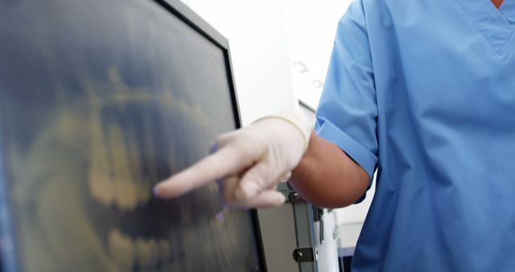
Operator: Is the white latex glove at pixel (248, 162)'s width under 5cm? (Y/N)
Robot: N
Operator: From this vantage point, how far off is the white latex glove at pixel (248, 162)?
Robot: Depth: 68.0cm.
